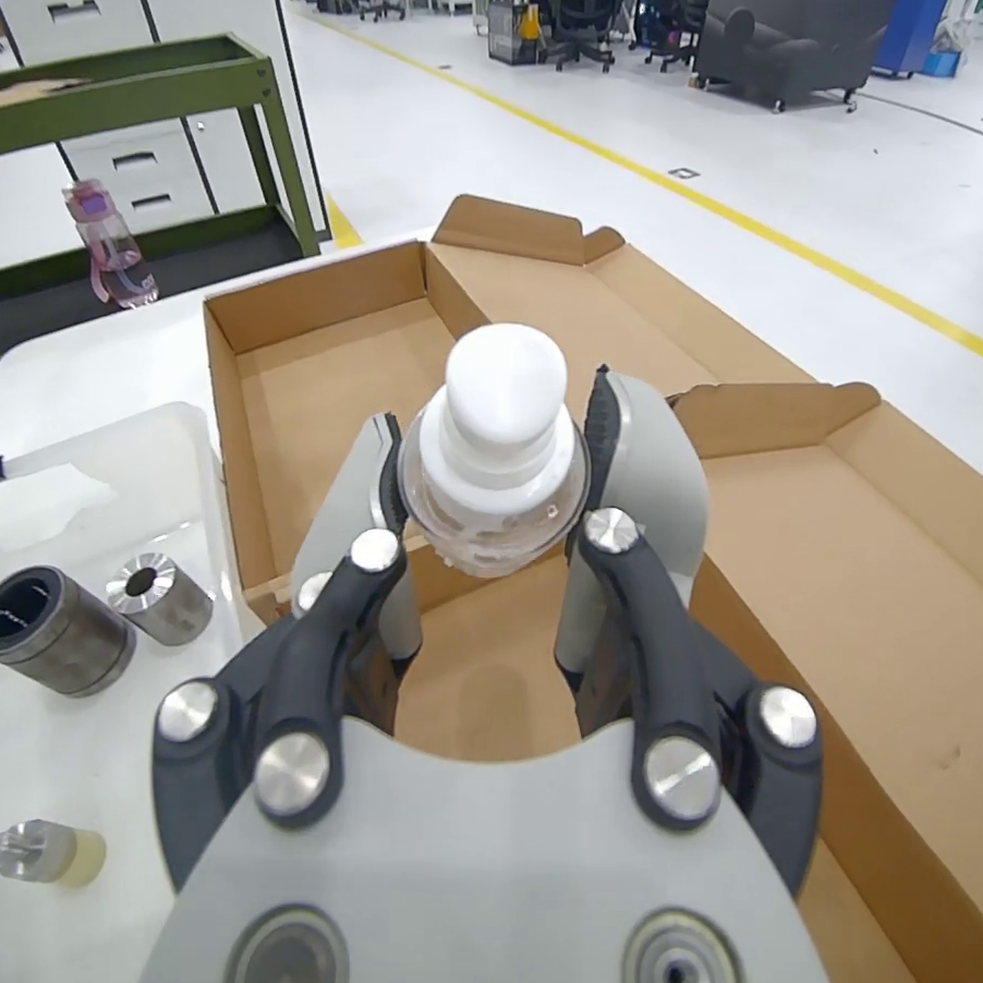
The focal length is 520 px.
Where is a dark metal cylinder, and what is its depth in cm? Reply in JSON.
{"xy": [36, 623], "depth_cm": 25.9}
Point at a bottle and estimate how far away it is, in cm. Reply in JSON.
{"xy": [123, 280], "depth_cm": 90.9}
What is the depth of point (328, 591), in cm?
8.1
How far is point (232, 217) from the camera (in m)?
1.09
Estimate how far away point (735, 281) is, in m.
1.70
